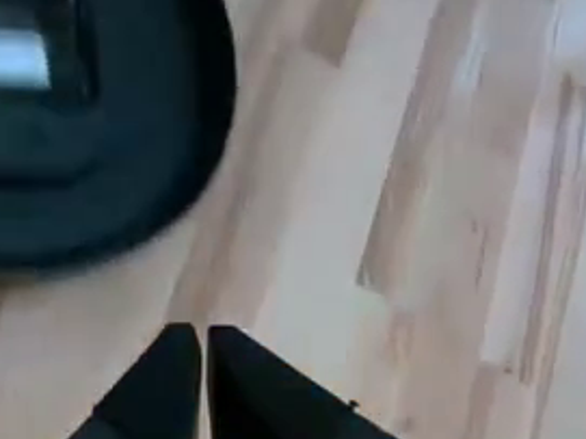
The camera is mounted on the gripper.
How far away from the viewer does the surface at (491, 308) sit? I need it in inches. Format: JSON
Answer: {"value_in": 18.8}
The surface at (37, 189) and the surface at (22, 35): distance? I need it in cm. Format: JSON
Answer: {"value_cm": 7.2}
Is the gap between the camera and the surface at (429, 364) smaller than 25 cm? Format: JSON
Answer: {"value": false}
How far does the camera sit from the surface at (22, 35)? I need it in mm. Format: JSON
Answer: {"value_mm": 303}
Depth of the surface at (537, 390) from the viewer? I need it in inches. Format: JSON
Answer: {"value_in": 18.8}
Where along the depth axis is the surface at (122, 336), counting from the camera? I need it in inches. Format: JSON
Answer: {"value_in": 13.2}
